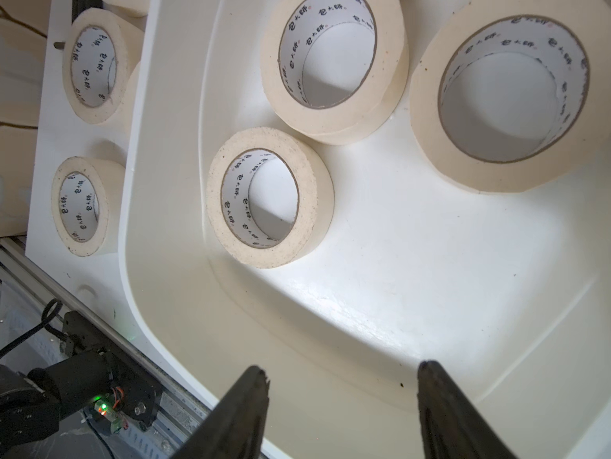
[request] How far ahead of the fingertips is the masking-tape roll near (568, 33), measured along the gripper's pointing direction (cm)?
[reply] 12.5
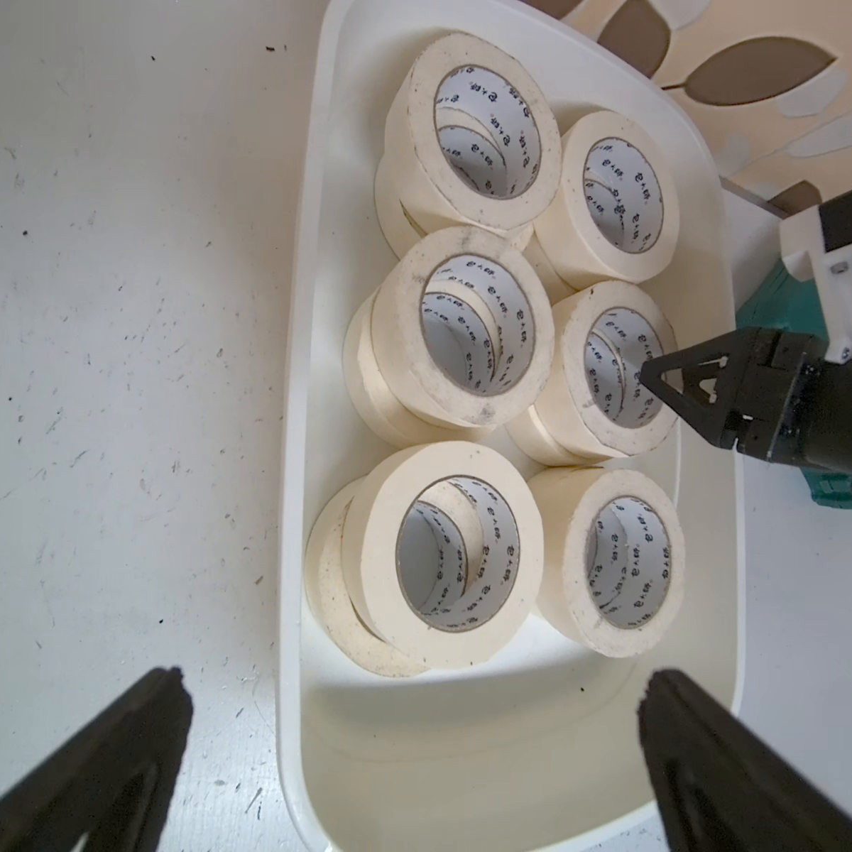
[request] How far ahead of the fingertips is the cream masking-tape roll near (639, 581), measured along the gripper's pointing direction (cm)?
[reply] 19.9
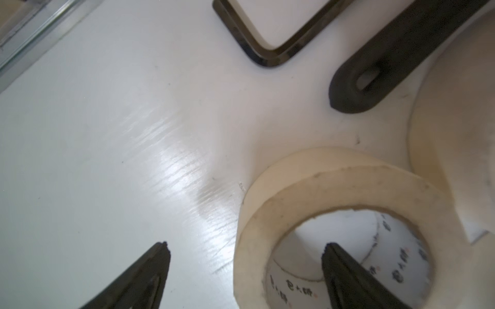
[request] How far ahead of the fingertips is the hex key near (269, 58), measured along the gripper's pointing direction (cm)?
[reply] 4.1
